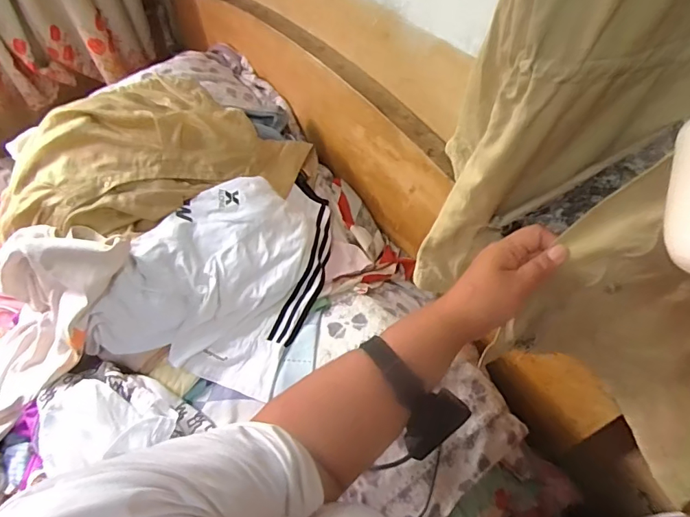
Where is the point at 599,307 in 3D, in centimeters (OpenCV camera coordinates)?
(24.5, 4.8, 48.2)

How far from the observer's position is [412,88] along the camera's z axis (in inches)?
30.28

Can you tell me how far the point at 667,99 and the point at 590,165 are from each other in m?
0.08

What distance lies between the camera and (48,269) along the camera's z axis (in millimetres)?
690

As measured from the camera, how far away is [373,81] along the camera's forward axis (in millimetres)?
810

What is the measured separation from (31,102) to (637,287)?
1391 mm

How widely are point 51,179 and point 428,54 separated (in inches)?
24.64

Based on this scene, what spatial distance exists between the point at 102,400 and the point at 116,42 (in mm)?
918

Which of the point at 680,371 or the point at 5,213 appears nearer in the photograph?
the point at 680,371

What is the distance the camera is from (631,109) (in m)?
0.44

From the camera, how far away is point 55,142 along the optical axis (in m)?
0.75

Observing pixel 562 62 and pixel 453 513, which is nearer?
pixel 562 62

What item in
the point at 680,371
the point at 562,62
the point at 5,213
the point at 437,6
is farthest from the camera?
the point at 5,213

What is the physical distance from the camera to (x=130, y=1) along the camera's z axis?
4.124 ft

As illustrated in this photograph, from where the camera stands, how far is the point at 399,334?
17.74 inches

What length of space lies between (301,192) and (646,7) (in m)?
0.62

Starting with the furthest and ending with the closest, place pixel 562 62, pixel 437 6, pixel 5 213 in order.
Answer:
pixel 5 213 → pixel 437 6 → pixel 562 62

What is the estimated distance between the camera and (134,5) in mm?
1272

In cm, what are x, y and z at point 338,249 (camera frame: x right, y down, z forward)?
(-1.4, -1.6, 88.2)

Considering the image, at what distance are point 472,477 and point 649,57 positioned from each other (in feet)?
1.87

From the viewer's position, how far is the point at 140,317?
72.7cm

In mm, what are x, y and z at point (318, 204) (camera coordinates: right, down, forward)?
(-52, -104, 908)

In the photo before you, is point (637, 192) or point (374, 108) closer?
point (637, 192)
